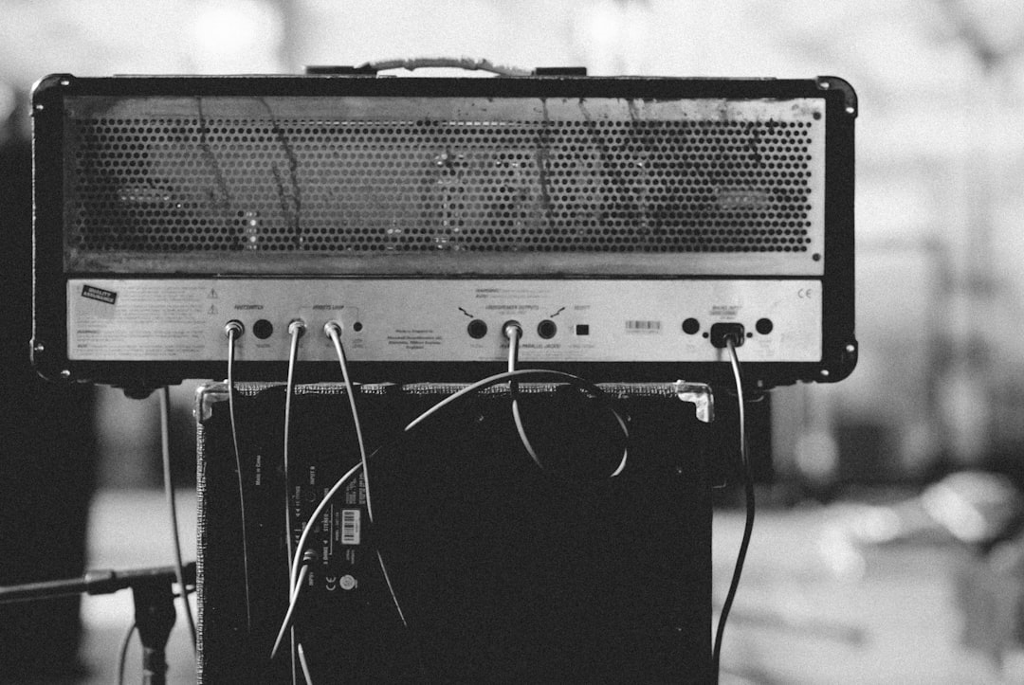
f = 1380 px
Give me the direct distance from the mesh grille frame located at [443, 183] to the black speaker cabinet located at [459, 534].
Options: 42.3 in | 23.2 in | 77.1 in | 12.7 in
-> 12.7 in
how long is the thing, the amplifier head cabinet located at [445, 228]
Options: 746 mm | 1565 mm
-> 746 mm
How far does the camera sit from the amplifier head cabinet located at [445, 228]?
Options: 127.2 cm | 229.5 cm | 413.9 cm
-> 127.2 cm
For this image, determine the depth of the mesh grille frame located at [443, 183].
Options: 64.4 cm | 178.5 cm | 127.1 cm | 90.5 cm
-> 127.1 cm
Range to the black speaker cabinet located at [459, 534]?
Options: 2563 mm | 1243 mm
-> 1243 mm
